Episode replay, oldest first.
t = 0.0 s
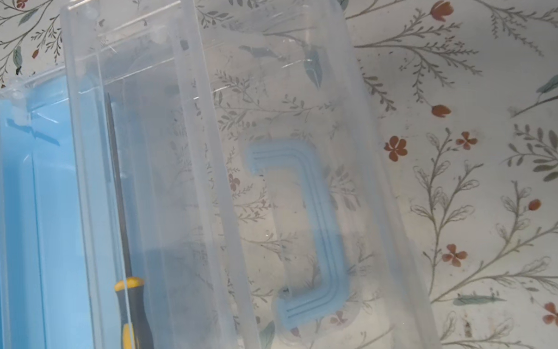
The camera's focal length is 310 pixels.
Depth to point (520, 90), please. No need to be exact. 24 cm.
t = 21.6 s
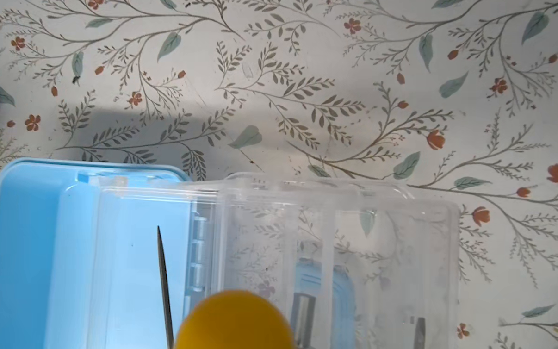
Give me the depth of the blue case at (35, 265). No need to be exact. 24 cm.
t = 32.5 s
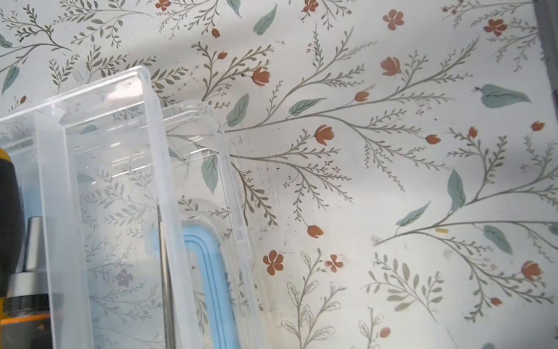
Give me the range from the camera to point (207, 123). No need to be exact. 27 cm.
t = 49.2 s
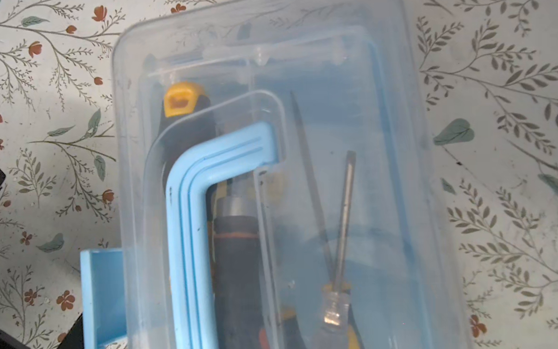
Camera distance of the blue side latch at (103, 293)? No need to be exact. 14 cm.
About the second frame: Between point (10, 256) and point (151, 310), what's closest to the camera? Point (10, 256).
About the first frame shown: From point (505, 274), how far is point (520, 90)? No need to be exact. 12 cm.
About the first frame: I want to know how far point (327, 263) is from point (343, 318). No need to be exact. 4 cm.
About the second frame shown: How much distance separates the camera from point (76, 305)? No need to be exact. 26 cm.
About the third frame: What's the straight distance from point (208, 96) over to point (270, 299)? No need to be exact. 17 cm.
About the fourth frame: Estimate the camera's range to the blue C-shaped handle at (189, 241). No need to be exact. 13 cm.
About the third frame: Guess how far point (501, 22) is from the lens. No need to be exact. 28 cm.
